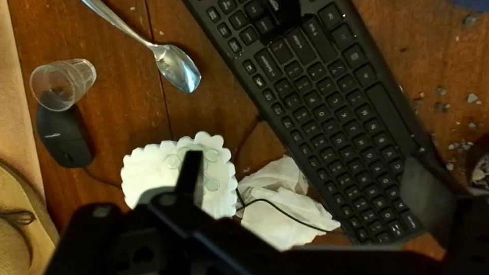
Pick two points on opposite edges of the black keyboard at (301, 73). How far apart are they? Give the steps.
Actual size ≈ 13.4 cm
Endpoints: (257, 104), (366, 29)
Size in the image = sqrt((366 - 257)^2 + (104 - 29)^2) = 132 px
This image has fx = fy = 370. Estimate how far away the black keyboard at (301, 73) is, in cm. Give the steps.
Distance = focal length * actual size / size in the image = 370 * 13.4 / 132 = 37.6 cm
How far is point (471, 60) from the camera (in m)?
0.376
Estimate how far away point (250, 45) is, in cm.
38.4
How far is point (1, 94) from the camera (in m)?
0.474
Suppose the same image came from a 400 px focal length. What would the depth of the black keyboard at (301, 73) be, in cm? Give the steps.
Distance = focal length * actual size / size in the image = 400 * 13.4 / 132 = 40.6 cm
